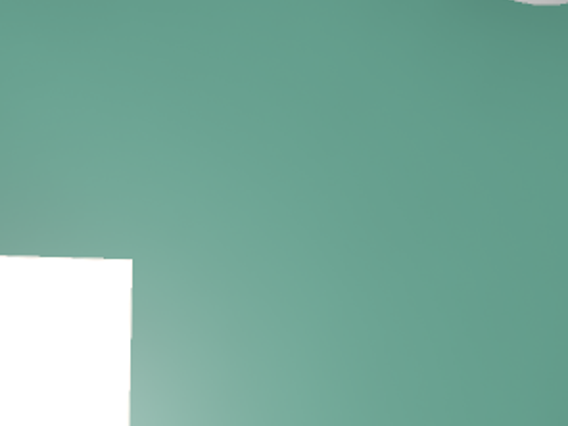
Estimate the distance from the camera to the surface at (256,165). Approx. 24.8 centimetres
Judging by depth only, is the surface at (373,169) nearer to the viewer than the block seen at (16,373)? No
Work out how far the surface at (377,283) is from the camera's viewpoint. Approx. 24.7 centimetres
